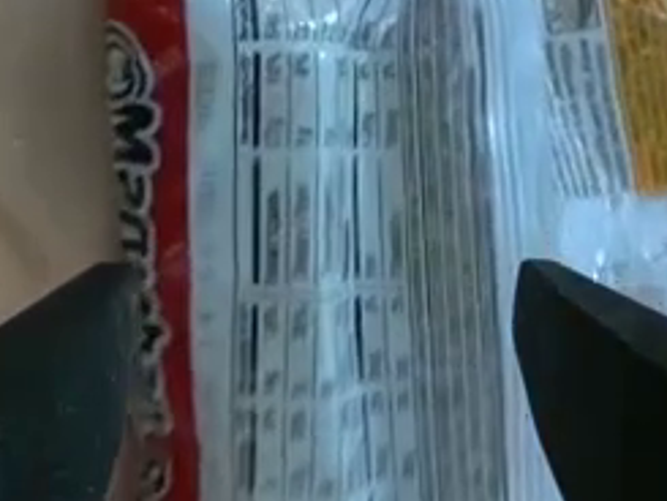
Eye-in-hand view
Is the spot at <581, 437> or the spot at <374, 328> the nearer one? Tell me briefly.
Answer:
The spot at <581, 437>, it seems.
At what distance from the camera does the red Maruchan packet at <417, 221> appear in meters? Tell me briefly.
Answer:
Roughly 0.139 metres.
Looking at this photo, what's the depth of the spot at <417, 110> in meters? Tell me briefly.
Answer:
Roughly 0.139 metres from the viewpoint.
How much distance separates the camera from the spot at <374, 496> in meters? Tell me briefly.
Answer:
Approximately 0.142 metres.
